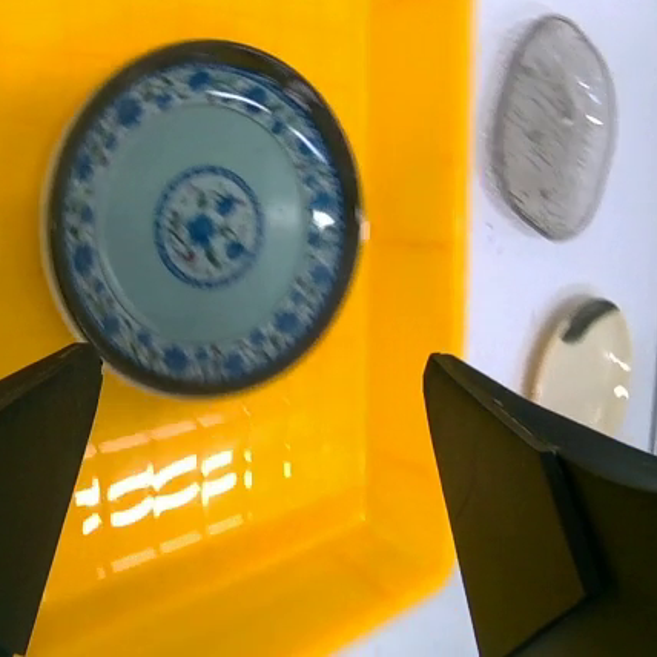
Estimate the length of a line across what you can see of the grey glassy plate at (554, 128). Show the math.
Physical size ≈ 14.8 cm
Edges: (537, 231), (571, 22)
Apparent size = sqrt((571 - 537)^2 + (231 - 22)^2) = 212 px
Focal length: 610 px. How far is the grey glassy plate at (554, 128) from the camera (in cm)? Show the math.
Depth = focal length * physical size / apparent size = 610 * 14.8 / 212 = 42.6 cm
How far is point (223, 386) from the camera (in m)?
0.271
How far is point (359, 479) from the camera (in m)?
0.362
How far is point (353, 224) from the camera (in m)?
0.301
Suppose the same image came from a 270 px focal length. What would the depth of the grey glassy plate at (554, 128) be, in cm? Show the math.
Depth = focal length * physical size / apparent size = 270 * 14.8 / 212 = 18.8 cm
